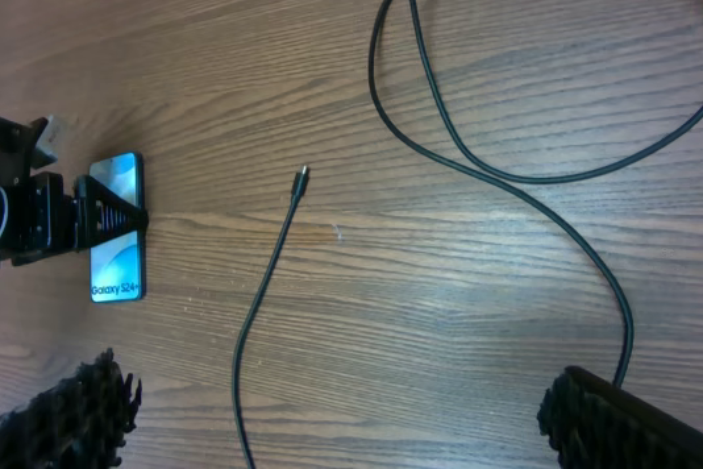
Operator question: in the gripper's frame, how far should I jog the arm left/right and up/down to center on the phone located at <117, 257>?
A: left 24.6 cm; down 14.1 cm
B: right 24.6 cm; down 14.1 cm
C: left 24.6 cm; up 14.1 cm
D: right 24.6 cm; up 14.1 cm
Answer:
A
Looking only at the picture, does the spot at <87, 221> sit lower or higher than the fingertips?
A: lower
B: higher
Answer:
B
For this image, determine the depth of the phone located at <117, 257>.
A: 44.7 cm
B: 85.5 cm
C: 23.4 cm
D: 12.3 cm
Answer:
A
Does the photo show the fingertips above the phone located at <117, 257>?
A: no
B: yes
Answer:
A
